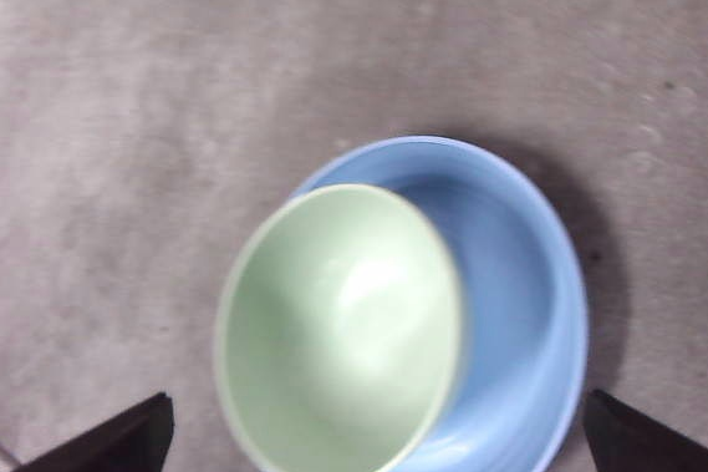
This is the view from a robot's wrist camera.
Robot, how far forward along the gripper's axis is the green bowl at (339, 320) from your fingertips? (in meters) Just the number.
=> 0.183
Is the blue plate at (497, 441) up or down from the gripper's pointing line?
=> down
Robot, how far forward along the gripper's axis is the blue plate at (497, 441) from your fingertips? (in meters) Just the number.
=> 0.112
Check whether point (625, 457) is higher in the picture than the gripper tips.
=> no
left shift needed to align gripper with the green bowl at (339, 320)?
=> yes
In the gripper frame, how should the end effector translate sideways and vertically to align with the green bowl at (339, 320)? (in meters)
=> left: 0.023, down: 0.067
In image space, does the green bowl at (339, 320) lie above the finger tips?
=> yes
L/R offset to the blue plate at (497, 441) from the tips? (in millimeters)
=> right: 55
